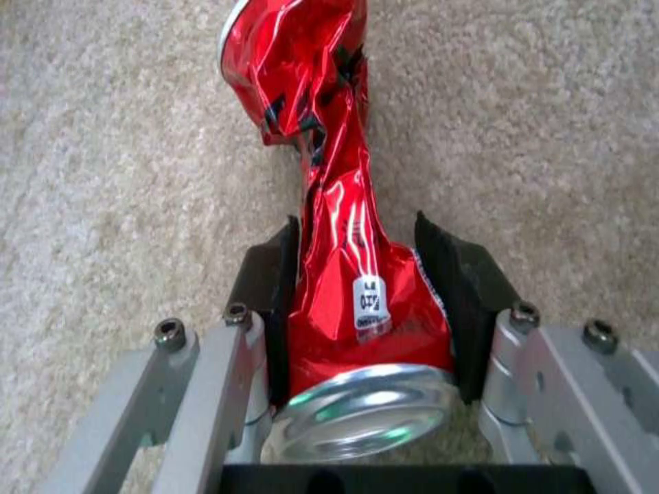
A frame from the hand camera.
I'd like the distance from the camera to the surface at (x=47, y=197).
16.8 cm.
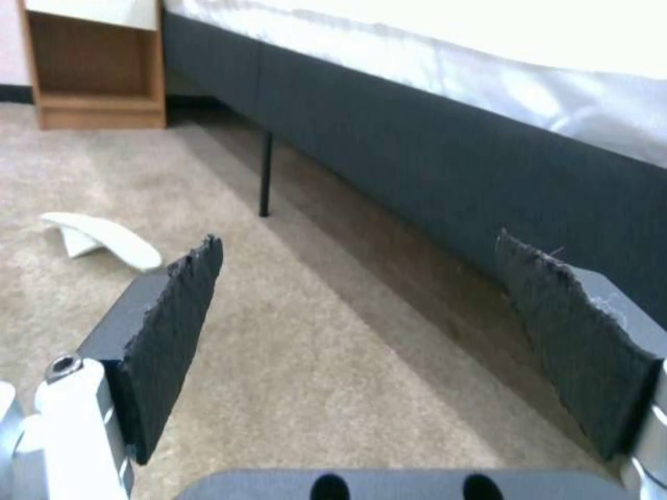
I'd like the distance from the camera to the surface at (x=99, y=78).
140.7 cm.
